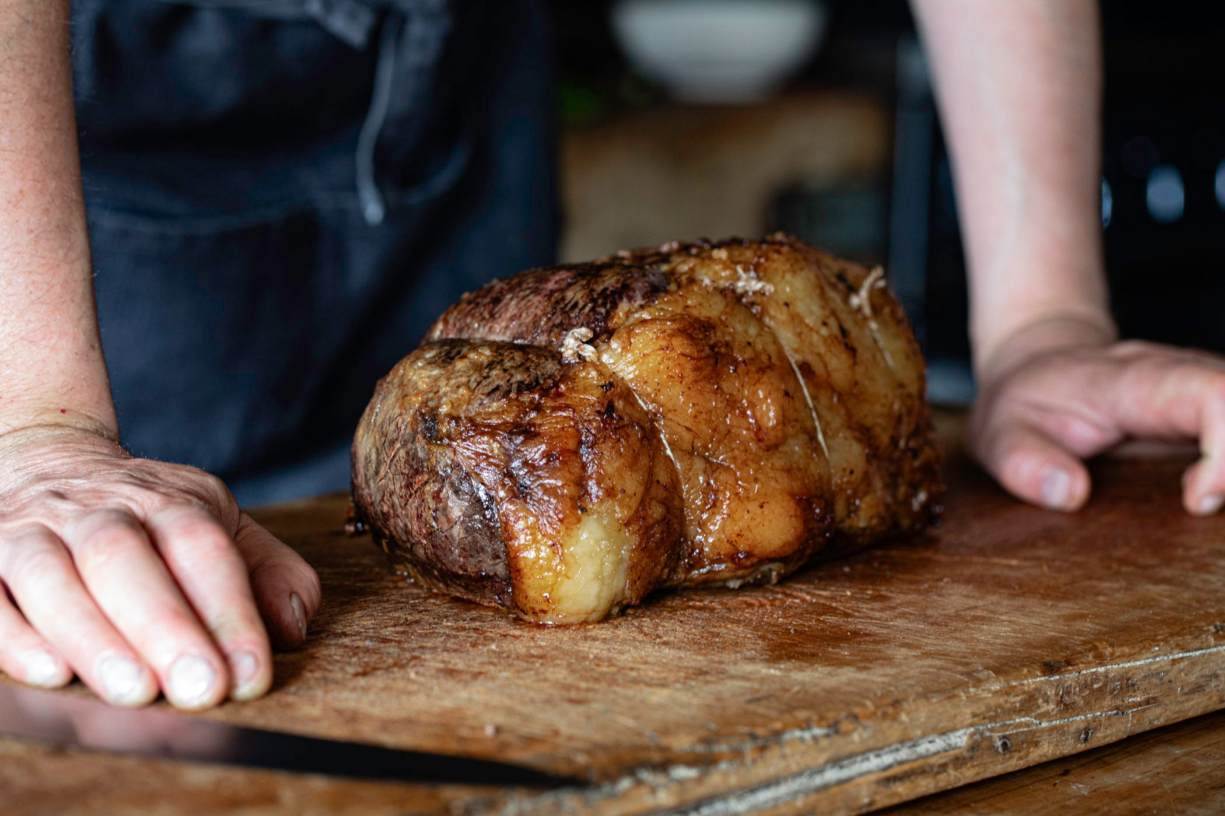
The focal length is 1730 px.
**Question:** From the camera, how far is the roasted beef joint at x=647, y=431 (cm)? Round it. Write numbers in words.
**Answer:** Sixty-four centimetres.

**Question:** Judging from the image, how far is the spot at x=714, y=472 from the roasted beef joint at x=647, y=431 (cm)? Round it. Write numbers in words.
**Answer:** Four centimetres.

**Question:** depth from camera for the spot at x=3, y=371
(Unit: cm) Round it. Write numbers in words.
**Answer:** Sixty-three centimetres.

